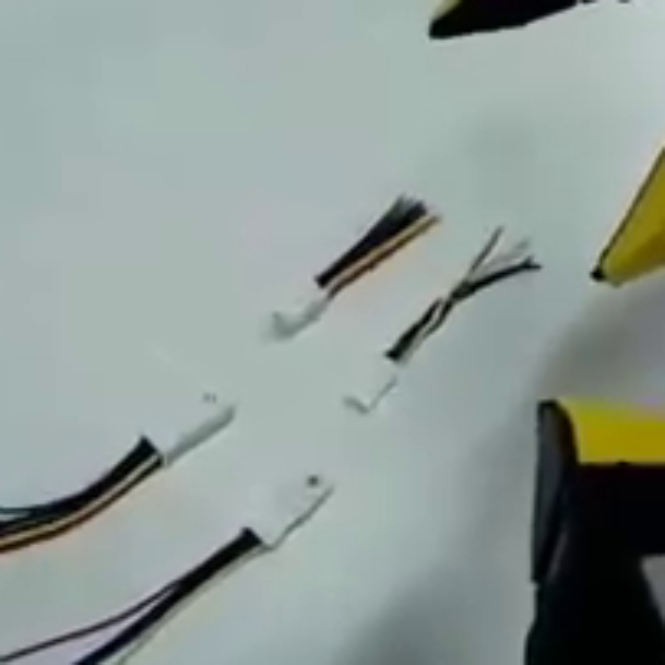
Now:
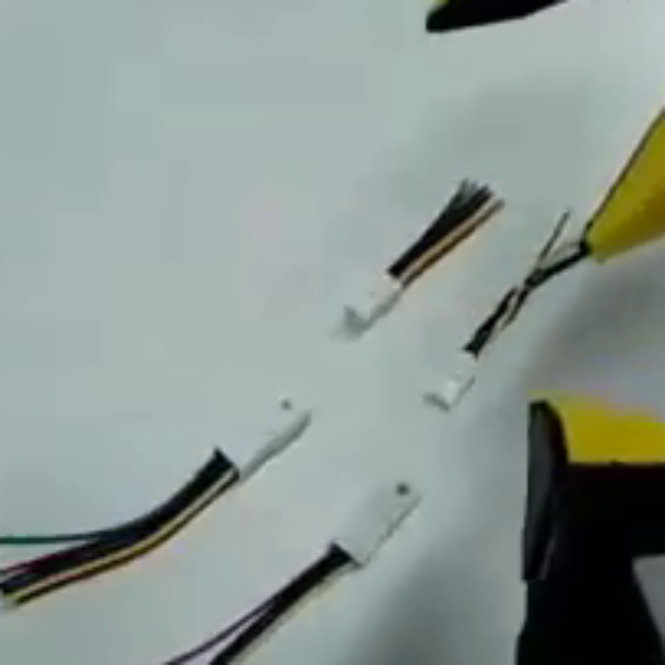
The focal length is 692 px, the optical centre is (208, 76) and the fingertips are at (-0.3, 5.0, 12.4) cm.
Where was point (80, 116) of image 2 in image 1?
[52, 123]
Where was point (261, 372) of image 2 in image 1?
[190, 365]
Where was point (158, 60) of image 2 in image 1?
[131, 73]
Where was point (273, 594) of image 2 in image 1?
[186, 571]
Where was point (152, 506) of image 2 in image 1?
[82, 485]
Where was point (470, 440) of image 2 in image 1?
[389, 439]
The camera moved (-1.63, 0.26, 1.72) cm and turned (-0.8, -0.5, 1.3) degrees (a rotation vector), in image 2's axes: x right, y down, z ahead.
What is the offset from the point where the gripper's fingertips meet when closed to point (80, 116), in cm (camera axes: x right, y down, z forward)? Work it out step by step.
In image 1: (52, 123)
Lens distortion: too large to triangulate
Depth ≈ 28.4 cm
Right of the camera = (x − centre x) × depth / focal length = (80 − 208) × 28.4 / 692 = -5.3 cm
Down from the camera = (y − centre y) × depth / focal length = (116 − 76) × 28.4 / 692 = 1.6 cm
From the fingertips = (right, down, depth) − fingertips = (-5.3, 1.6, 28.4) − (-0.3, 5.0, 12.4) = (-5.0, -3.4, 16.0) cm
Between the fingers? no
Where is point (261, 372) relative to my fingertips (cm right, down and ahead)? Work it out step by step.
In image 1: (190, 365)
Lens distortion: too large to triangulate
Depth ≈ 18.4 cm
Right of the camera ≈ 1.5 cm
Down from the camera ≈ 8.4 cm
From the fingertips = (right, down, depth) − fingertips = (1.5, 8.4, 18.4) − (-0.3, 5.0, 12.4) = (1.8, 3.4, 6.0) cm
Between the fingers? no
